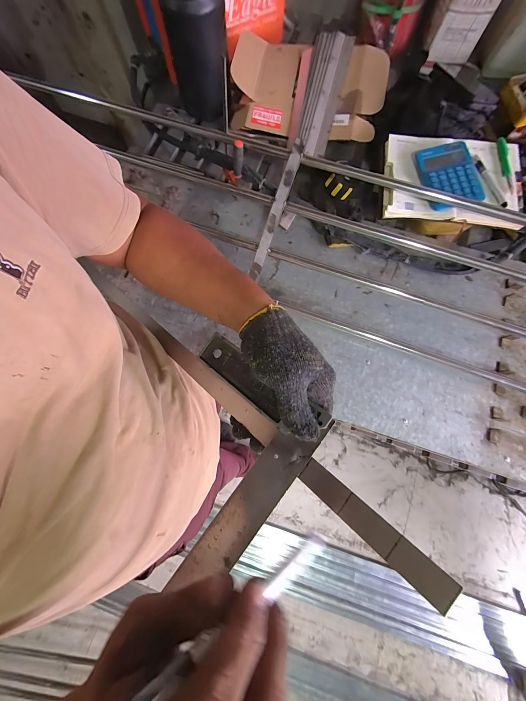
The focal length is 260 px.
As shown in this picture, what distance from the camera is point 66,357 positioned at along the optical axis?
222mm

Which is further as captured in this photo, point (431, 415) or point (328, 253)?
point (328, 253)

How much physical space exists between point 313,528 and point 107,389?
137.3 centimetres

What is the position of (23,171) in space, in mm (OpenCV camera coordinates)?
(-188, -141, 200)

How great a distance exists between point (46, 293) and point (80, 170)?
0.451ft

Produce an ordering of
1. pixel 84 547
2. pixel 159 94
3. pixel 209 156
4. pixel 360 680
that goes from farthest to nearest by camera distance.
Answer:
pixel 360 680, pixel 159 94, pixel 209 156, pixel 84 547

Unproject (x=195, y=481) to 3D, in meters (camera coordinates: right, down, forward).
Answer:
(-0.088, 0.170, 0.346)

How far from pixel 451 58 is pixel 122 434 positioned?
1.135 metres

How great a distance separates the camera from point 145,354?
35.6 cm

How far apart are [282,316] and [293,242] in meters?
0.423

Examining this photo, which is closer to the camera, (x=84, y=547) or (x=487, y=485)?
(x=84, y=547)

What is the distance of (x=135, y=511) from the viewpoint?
264 mm

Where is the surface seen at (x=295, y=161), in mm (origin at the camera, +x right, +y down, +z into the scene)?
(65, -390, 540)

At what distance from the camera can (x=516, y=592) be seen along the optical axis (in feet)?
3.932

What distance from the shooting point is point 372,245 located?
0.606 meters

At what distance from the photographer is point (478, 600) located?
3.917 feet

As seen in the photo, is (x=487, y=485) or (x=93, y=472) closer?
(x=93, y=472)

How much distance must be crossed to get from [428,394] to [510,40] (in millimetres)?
856

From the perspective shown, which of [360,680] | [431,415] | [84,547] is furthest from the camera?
[360,680]

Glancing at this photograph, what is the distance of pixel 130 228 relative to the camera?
1.005ft

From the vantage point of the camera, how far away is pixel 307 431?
0.843 feet

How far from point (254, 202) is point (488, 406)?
2.256 ft

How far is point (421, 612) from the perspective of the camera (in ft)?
3.882
